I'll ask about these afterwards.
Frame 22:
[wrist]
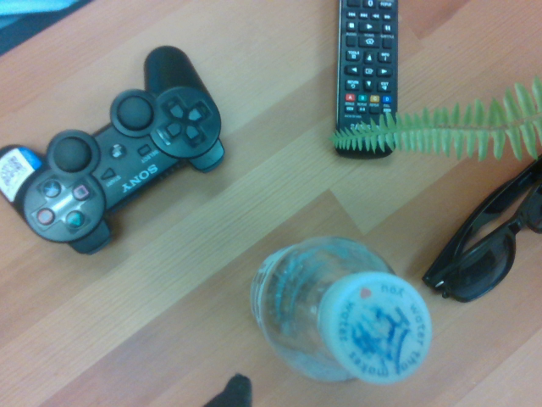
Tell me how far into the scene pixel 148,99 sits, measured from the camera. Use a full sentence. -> The camera is separated from pixel 148,99 by 325 millimetres.
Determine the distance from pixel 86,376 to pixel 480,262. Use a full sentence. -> Measured in 3D, the distance from pixel 86,376 to pixel 480,262 is 288 millimetres.
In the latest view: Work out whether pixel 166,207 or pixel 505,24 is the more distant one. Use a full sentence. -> Between pixel 505,24 and pixel 166,207, the one that lies farther from the camera is pixel 505,24.
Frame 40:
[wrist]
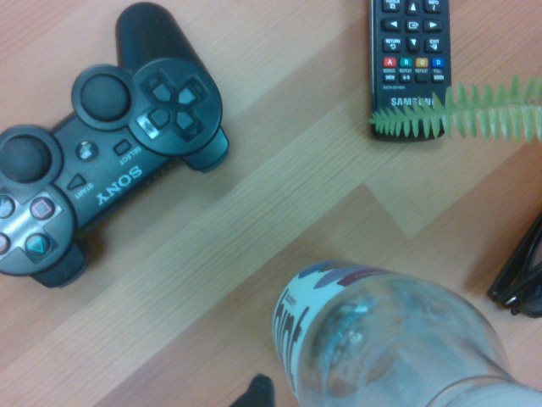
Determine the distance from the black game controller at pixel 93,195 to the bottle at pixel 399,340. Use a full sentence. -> The segment joining the black game controller at pixel 93,195 and the bottle at pixel 399,340 has a length of 157 millimetres.
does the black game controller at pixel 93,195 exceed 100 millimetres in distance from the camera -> yes
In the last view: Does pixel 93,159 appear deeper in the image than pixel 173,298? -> no
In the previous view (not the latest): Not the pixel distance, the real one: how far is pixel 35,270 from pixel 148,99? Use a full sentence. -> The estimated distance from pixel 148,99 to pixel 35,270 is 143 millimetres.
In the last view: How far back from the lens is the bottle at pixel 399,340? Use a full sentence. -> The depth of the bottle at pixel 399,340 is 162 millimetres.
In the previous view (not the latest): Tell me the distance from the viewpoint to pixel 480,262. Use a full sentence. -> Seen from the camera, pixel 480,262 lies at a depth of 381 millimetres.
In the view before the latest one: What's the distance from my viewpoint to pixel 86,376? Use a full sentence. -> Pixel 86,376 sits 346 millimetres from the camera.
